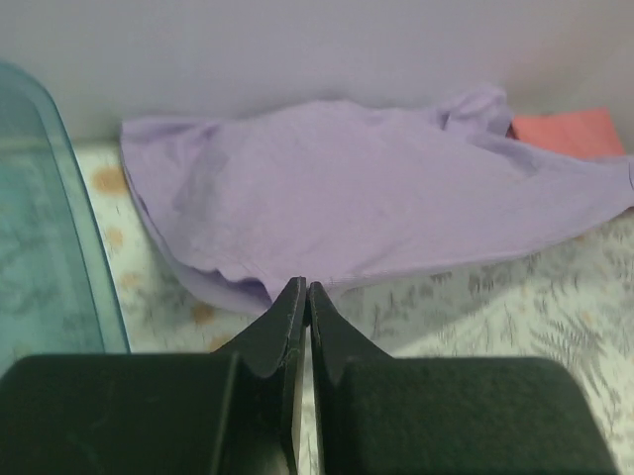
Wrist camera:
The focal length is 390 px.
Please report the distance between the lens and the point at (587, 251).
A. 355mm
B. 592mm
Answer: B. 592mm
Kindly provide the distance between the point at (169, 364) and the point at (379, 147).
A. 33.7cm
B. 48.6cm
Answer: B. 48.6cm
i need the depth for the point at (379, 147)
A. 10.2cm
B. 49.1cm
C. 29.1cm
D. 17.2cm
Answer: B. 49.1cm
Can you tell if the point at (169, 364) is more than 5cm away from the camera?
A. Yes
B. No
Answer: B. No
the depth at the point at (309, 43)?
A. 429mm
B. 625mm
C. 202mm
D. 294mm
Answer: A. 429mm
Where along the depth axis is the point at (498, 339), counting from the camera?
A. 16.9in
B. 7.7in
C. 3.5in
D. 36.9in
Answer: A. 16.9in
